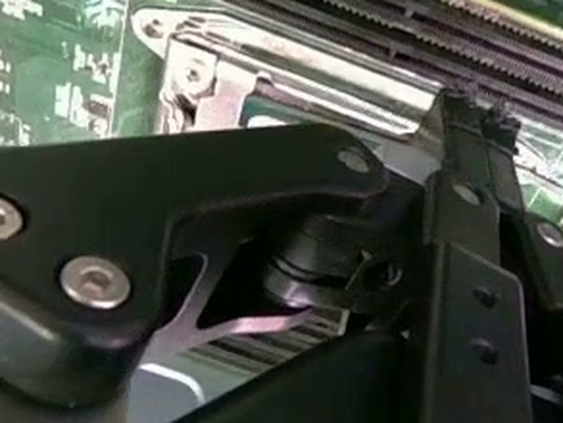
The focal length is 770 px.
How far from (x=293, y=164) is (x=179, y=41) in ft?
0.271

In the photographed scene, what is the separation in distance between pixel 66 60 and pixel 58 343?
138 millimetres

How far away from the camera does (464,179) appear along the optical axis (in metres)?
0.123

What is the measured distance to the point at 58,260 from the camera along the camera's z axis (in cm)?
7.6

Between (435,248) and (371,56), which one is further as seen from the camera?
(371,56)

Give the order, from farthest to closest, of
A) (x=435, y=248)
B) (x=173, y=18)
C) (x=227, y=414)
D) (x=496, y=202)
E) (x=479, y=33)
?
1. (x=173, y=18)
2. (x=479, y=33)
3. (x=496, y=202)
4. (x=435, y=248)
5. (x=227, y=414)

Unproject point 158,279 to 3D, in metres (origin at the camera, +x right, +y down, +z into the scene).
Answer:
(-0.012, 0.007, 0.078)

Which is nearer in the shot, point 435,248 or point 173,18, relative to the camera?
point 435,248

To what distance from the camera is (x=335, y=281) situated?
11.0 cm

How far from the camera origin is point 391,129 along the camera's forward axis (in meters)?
0.178

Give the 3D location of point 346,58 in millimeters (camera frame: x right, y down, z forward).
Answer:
(15, -35, 173)

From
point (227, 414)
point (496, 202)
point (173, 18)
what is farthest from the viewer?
point (173, 18)

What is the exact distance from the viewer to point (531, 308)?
104 mm

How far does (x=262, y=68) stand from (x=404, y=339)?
4.03 inches

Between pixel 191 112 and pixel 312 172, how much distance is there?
93 millimetres

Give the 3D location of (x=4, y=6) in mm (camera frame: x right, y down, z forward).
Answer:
(-64, -48, 190)

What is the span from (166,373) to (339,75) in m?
0.128

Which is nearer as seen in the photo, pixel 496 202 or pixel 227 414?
pixel 227 414

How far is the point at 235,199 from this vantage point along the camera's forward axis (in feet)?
0.308

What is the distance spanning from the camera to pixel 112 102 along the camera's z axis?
0.200m

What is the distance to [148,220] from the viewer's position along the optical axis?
0.278 feet

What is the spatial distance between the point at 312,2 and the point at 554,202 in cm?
7.8

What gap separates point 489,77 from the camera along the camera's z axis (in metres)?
0.162
